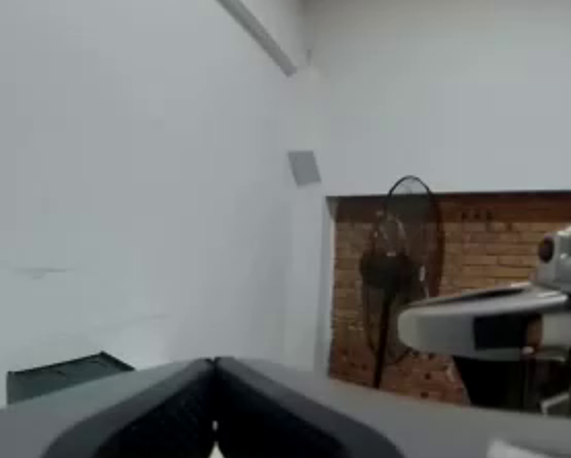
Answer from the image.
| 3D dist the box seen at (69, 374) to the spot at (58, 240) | 28.9 centimeters |
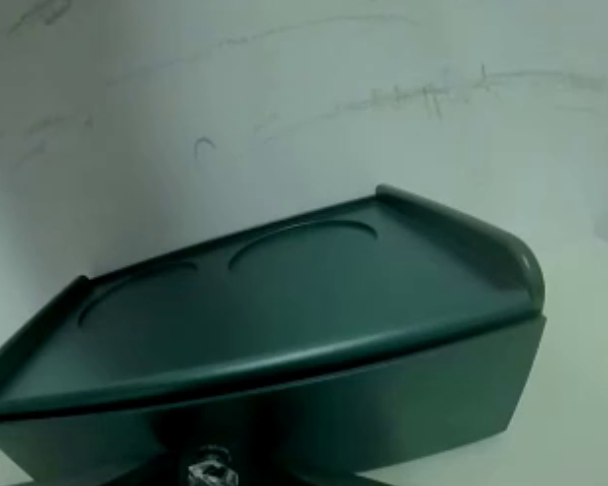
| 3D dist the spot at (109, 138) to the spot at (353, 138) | 16.6 centimeters |
